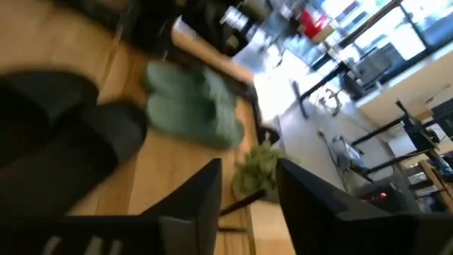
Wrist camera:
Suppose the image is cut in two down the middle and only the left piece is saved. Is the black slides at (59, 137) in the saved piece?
yes

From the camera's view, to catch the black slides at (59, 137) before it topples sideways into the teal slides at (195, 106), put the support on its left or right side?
right

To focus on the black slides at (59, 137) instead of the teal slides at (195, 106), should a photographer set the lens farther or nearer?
nearer

